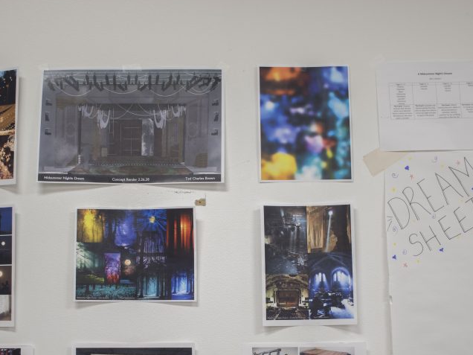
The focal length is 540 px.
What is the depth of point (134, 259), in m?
1.213
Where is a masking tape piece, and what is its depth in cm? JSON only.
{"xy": [381, 160], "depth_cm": 123.5}
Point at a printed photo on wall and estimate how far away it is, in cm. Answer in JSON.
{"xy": [131, 125], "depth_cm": 123.0}
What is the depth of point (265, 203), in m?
1.223
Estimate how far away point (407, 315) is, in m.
1.209
